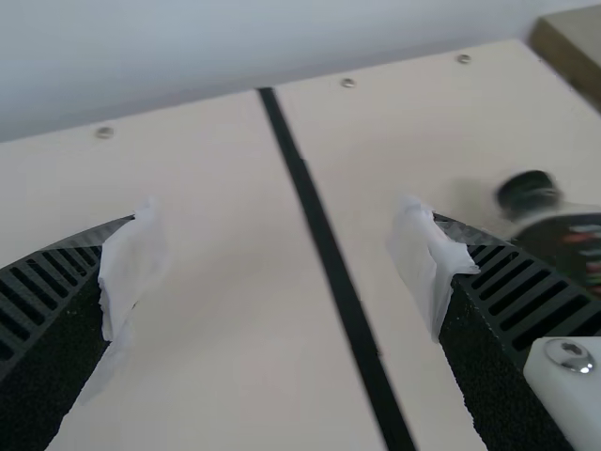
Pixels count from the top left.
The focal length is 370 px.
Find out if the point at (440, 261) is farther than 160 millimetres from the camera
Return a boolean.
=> false
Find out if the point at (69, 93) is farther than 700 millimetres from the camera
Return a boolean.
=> false
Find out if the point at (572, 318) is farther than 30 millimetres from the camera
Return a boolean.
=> true
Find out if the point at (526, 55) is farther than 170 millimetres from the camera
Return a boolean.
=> true
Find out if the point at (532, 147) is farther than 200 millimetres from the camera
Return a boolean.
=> true
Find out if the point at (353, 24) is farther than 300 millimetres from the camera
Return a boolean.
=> true
